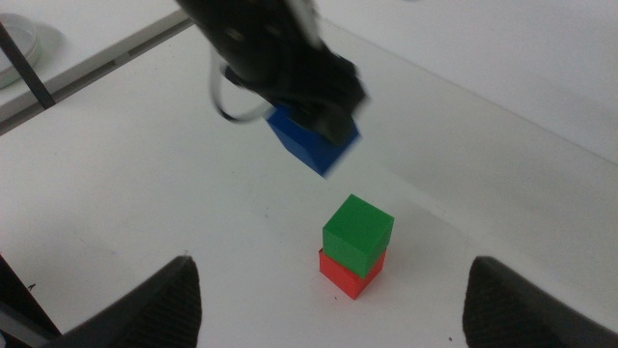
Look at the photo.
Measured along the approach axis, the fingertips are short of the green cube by 0.259 metres.
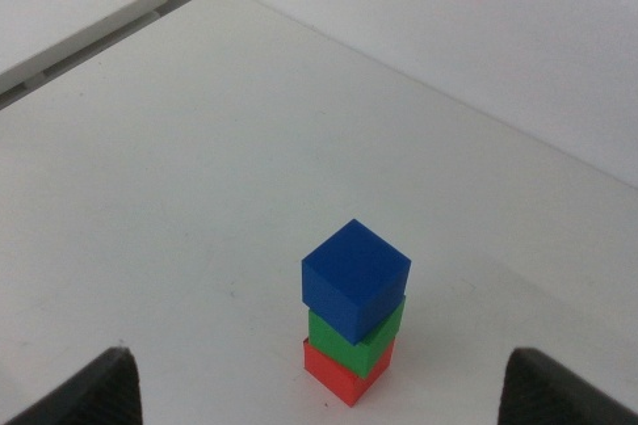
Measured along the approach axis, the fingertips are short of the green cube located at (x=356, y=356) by 0.254 metres.
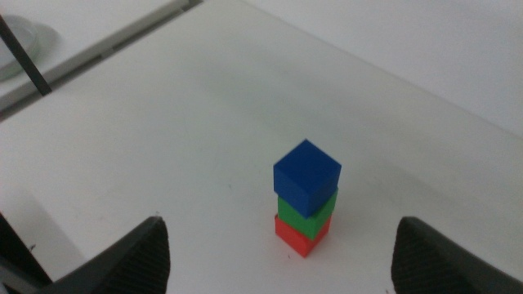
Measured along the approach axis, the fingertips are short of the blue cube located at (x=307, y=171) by 0.238 metres.
